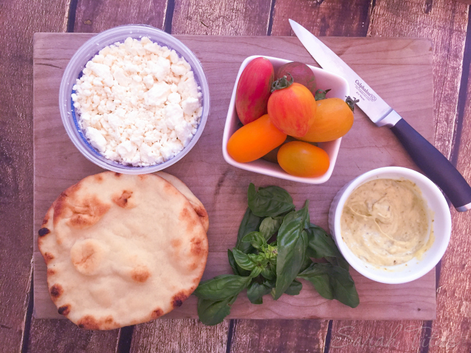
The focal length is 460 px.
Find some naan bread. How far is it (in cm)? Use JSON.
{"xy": [121, 249], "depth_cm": 37.1}
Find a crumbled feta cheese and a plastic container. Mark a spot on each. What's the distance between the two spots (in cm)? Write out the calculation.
Crumbled feta cheese: pixel (138, 103), depth ~ 35.8 cm
Plastic container: pixel (87, 56), depth ~ 37.6 cm
Gap in the image plane ~ 6.1 cm
Depth gap = 37.6 - 35.8 = 1.8 cm
Total distance = sqrt(gap in the image plane**2 + depth gap**2) = sqrt(6.1**2 + 1.8**2) = 6.4 cm
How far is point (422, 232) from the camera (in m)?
0.377
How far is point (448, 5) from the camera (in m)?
0.429
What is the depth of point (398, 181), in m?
0.372
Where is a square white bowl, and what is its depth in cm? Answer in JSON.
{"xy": [271, 167], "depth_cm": 35.7}
